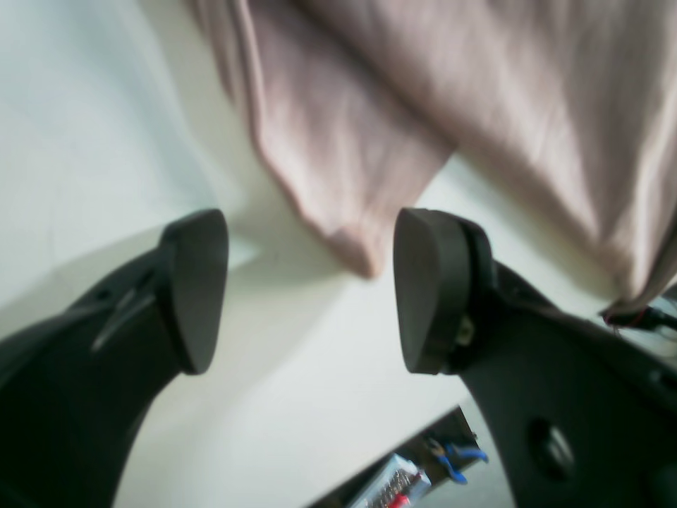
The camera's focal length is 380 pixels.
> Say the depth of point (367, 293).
I'd estimate 13.4 centimeters.
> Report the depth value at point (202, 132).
It's roughly 10.0 centimeters from the lens.
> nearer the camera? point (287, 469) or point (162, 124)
That's point (162, 124).
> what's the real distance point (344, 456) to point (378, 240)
Around 9.1 centimeters.
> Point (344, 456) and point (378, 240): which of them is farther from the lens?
Point (344, 456) is further.
